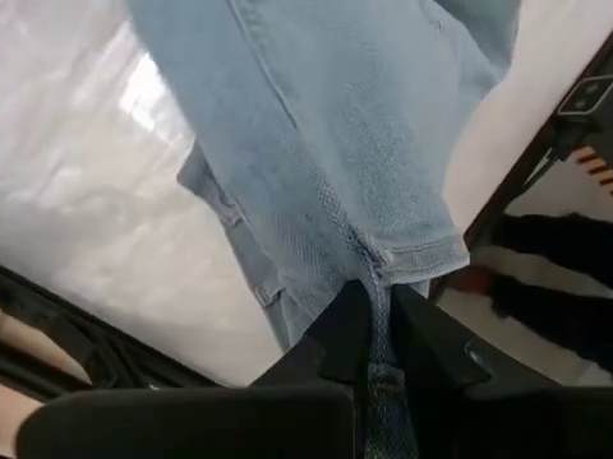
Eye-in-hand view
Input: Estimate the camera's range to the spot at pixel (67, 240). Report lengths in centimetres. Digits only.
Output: 33.5
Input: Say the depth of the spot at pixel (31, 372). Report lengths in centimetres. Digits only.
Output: 33.6
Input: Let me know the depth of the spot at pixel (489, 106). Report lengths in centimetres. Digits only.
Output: 41.0
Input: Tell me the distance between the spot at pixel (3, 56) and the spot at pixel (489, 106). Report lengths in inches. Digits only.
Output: 16.5
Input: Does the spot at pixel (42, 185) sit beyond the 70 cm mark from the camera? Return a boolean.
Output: false
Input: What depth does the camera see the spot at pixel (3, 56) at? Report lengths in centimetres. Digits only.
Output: 31.9
